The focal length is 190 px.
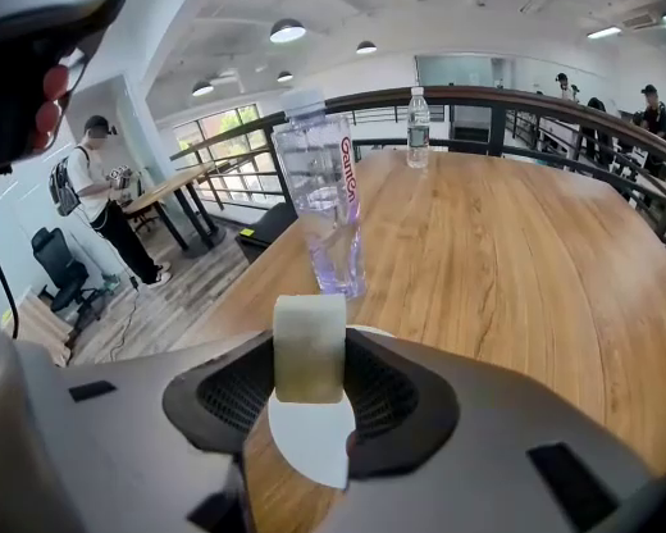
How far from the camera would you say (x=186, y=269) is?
164.7 centimetres

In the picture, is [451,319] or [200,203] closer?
[451,319]

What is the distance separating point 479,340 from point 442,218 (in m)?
0.229

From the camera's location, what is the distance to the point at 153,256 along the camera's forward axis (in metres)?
1.924

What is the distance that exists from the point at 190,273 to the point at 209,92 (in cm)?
508.5

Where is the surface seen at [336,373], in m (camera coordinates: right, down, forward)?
(0.002, 0.054, 0.093)

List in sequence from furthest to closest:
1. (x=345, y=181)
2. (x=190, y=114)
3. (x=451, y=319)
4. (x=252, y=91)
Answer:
(x=252, y=91) > (x=190, y=114) > (x=451, y=319) > (x=345, y=181)

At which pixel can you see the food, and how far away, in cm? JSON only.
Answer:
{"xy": [311, 345], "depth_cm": 9.2}

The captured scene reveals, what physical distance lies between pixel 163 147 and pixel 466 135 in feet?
22.233

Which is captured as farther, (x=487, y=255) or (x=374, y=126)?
(x=374, y=126)

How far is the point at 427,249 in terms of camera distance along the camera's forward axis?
11.43 inches

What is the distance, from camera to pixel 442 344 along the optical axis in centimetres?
19.5

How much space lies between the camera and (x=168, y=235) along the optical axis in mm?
2256

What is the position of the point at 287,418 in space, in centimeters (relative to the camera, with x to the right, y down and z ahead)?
(-4.1, 15.2, 16.7)

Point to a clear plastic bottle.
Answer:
(329,205)

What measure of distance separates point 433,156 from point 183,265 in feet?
7.373

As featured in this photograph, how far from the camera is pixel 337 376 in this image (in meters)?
0.093

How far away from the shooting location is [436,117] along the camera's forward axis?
421.3cm

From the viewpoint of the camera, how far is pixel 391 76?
12.545ft
